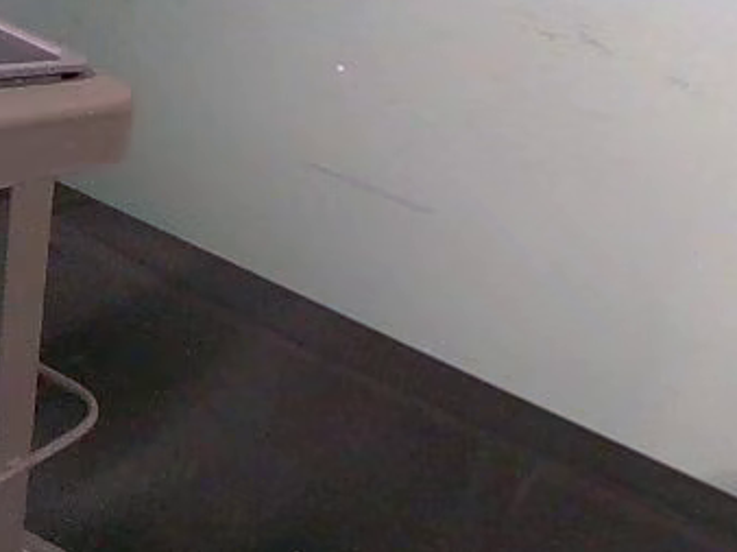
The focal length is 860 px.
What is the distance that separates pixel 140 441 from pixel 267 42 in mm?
498

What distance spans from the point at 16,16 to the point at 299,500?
0.704 meters

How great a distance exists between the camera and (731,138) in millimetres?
601

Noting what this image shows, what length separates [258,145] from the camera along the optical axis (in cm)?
79.4

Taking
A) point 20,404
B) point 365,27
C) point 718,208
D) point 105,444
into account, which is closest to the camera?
point 20,404

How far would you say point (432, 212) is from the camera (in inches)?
29.06

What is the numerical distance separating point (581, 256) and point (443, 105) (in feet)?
0.544

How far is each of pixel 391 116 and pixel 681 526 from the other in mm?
458

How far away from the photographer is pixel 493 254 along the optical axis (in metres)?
0.724

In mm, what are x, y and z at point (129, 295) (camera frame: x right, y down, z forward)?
(-106, 9, 404)

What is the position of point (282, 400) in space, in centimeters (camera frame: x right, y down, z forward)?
(-3.5, 5.3, 36.8)

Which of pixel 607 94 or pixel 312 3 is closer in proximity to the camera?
pixel 607 94

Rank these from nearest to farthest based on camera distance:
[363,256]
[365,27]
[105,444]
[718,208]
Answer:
1. [105,444]
2. [718,208]
3. [365,27]
4. [363,256]

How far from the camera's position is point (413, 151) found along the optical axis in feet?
2.384

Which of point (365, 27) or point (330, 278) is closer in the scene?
point (365, 27)

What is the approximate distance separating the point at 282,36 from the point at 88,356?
17.74 inches

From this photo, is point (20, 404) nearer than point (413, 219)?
Yes

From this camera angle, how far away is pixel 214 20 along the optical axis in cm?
76.9

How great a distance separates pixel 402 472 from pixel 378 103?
44.3 centimetres

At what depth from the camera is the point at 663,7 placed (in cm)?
59.6

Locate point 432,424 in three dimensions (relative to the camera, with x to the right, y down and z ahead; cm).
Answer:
(2.9, 6.5, 37.4)

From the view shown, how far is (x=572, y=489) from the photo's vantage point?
14.11 inches

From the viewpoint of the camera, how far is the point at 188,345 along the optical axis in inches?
15.16
